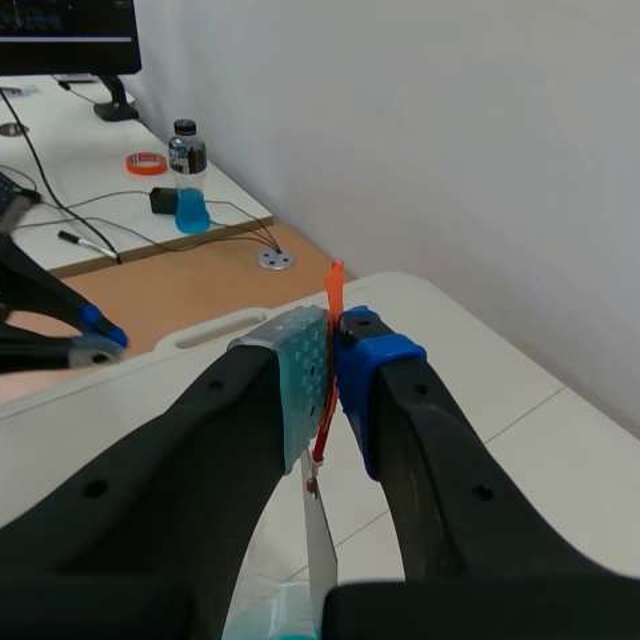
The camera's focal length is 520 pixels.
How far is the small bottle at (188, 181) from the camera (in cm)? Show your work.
Physical size ≈ 22.6 cm
Edges: (185, 120), (192, 233)
Apparent size = sqrt((192 - 185)^2 + (233 - 120)^2) = 113 px
Distance = focal length * physical size / apparent size = 520 * 22.6 / 113 = 104.0 cm
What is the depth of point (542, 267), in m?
0.723
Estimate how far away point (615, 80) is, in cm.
56.6
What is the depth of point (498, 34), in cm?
64.7
